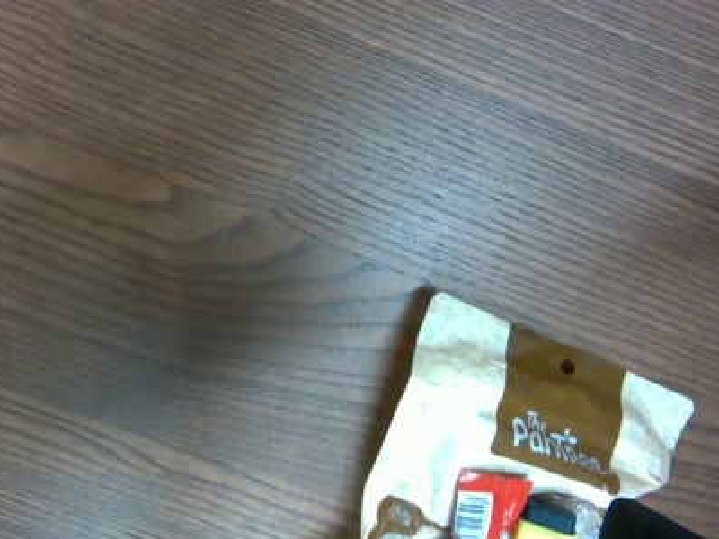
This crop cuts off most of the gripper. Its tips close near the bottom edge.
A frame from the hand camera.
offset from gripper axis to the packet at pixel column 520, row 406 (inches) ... right: 4.3; down: 3.0
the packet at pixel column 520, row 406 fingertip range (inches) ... 7.9
